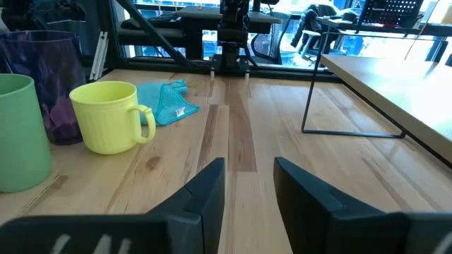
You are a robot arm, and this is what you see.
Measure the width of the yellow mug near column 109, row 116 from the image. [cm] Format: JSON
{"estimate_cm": 9.4}
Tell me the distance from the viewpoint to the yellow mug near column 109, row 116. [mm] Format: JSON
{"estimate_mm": 305}
